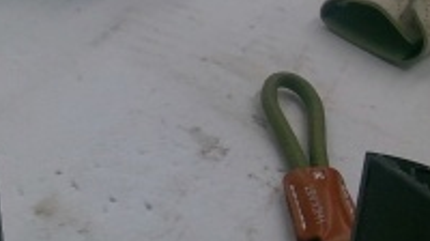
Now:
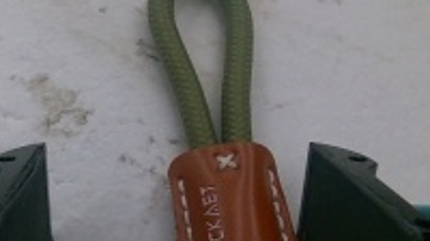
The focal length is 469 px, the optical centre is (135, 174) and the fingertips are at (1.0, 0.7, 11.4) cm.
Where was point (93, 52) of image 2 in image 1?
[226, 118]
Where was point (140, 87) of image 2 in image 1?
[257, 139]
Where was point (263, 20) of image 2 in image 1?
[328, 112]
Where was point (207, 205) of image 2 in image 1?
[310, 195]
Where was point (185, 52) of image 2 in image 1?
[286, 122]
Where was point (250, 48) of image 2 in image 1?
[323, 124]
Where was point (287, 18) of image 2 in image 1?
[342, 112]
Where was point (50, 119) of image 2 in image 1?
[204, 150]
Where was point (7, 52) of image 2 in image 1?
[173, 112]
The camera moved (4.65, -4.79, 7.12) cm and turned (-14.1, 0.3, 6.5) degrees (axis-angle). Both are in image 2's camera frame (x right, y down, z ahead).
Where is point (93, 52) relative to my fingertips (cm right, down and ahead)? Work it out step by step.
Match in image 1: (226, 118)
Lens distortion: small
Without the rotation = (226, 118) rotated by (14.1, -0.3, -6.5) degrees = (215, -16)
Disparity in x = 215 - 93 = 122 px
Pixels from centre = 215 - 135 = 80 px
Depth = (focal length * move right - pixels from centre * move ahead) / disparity = (469 * 4.65 - 80 * 7.12) / 122 = (2180.85 - 569.6) / 122 = 1611.25 / 122 = 13.2 cm
Right of the camera = (x - centre x) * depth / focal length = (93 - 135) * 13.2 / 469 = -1.2 cm
Down from the camera = (y - centre y) * depth / focal length = (52 - 174) * 13.2 / 469 = -3.4 cm
Offset = (right, down, depth) - fingertips = (-1.2, -3.4, 13.2) - (1.0, 0.7, 11.4) = (-2.2, -4.1, 1.8) cm
Between the fingers? no
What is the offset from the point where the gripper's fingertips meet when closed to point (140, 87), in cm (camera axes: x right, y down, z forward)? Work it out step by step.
Match in image 1: (257, 139)
Lens distortion: small
Without the rotation = (257, 139) rotated by (14.1, -0.3, -6.5) degrees = (249, 4)
Disparity in x = 249 - 140 = 109 px
Pixels from centre = 249 - 135 = 114 px
Depth = (focal length * move right - pixels from centre * move ahead) / disparity = (469 * 4.65 - 114 * 7.12) / 109 = (2180.85 - 811.68) / 109 = 1369.17 / 109 = 12.6 cm
Right of the camera = (x - centre x) * depth / focal length = (140 - 135) * 12.6 / 469 = 0.1 cm
Down from the camera = (y - centre y) * depth / focal length = (87 - 174) * 12.6 / 469 = -2.3 cm
Offset = (right, down, depth) - fingertips = (0.1, -2.3, 12.6) - (1.0, 0.7, 11.4) = (-0.9, -3.0, 1.2) cm
Between the fingers? no
